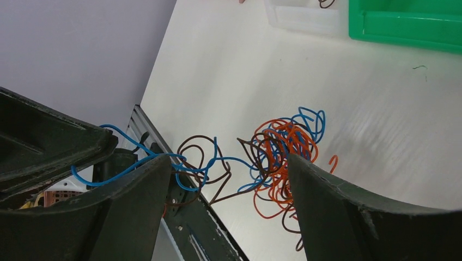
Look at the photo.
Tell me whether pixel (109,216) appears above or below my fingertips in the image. Below.
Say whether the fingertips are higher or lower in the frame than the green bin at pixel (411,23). Lower.
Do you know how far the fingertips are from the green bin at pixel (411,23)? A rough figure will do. About 19 centimetres.
